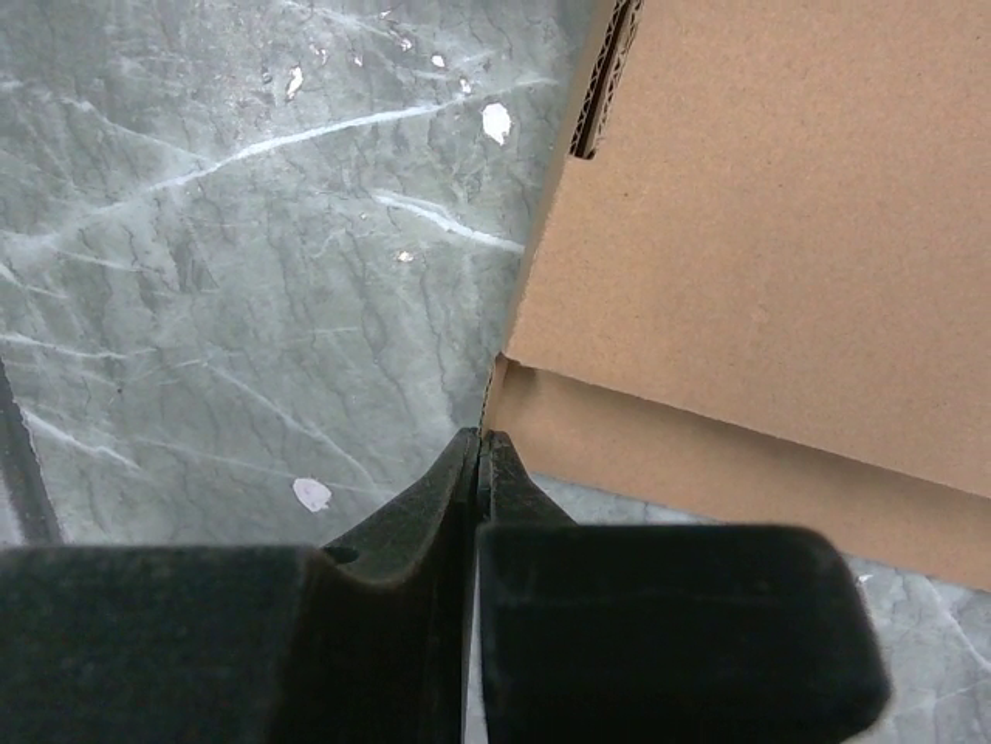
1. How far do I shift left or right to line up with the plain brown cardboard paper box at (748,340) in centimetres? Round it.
Right: 5 cm
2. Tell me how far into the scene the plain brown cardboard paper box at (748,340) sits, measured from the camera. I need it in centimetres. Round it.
12 cm
